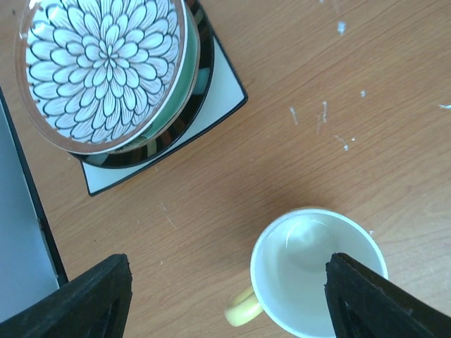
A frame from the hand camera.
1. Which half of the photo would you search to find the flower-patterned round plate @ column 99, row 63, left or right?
Left.
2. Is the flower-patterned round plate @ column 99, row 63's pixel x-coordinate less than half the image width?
Yes.
